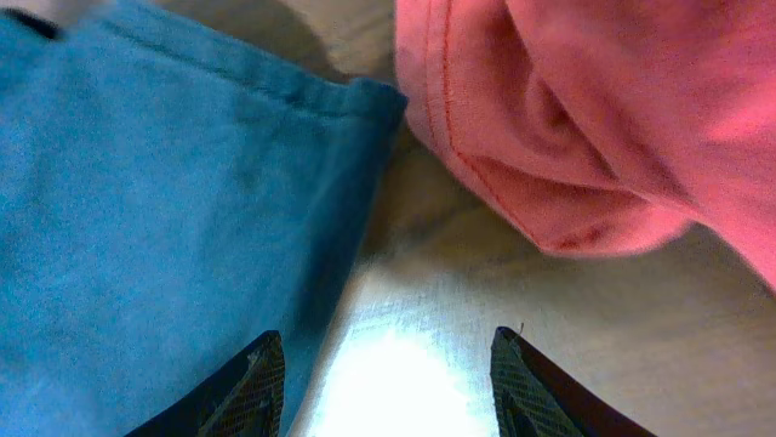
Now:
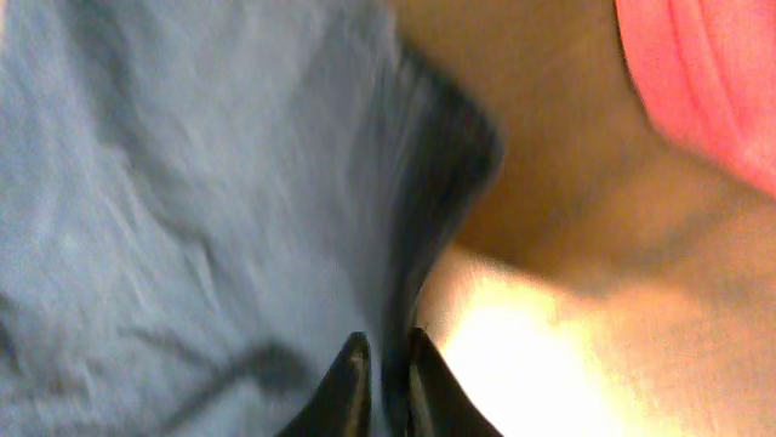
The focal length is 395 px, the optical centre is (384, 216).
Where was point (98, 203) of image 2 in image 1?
out of view
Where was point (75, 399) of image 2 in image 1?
out of view
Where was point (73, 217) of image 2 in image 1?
out of view
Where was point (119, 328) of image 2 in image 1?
out of view
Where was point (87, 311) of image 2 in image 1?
out of view
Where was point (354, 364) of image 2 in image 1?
on the gripper
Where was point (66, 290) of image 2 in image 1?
out of view
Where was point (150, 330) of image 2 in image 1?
out of view
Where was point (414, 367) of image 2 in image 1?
on the gripper
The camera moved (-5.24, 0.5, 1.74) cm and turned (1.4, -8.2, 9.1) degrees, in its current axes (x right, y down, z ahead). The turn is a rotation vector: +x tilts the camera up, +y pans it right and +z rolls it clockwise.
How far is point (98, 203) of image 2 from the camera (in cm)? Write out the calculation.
Match in image 1: out of view, so can't triangulate
Estimated depth ~ 17.4 cm
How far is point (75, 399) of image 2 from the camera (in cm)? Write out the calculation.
Match in image 1: out of view, so can't triangulate
Estimated depth ~ 18.2 cm
